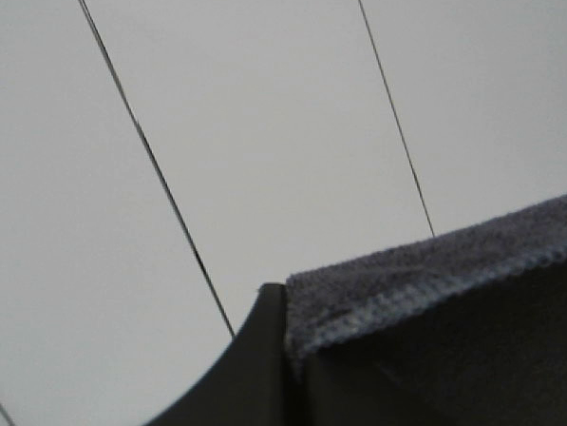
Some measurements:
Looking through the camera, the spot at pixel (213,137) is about 71.3 centimeters away.
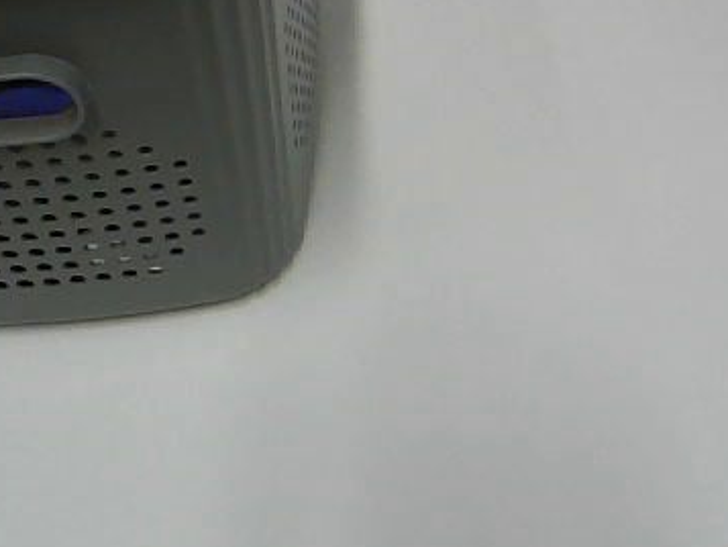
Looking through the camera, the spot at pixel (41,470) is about 40.1 centimeters away.
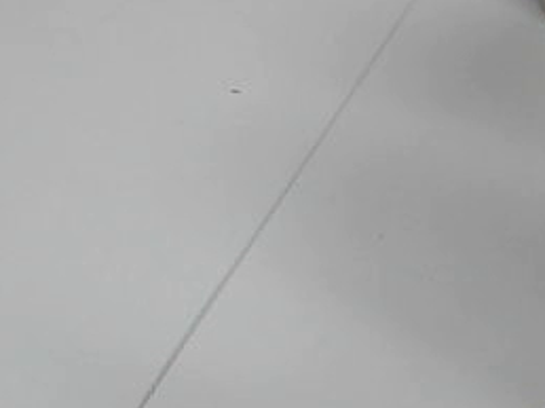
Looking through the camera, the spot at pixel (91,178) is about 85.3 centimeters away.
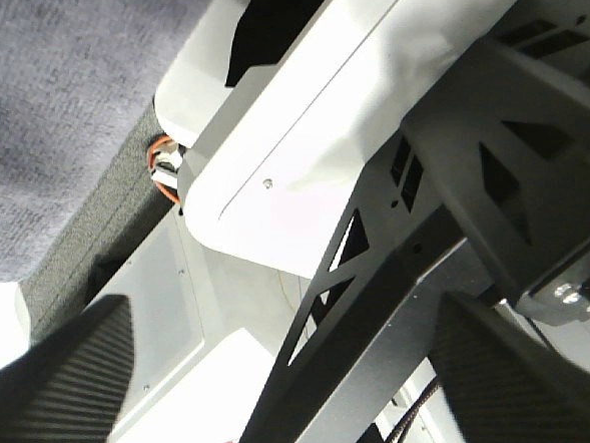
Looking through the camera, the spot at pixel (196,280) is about 85.6 centimeters away.
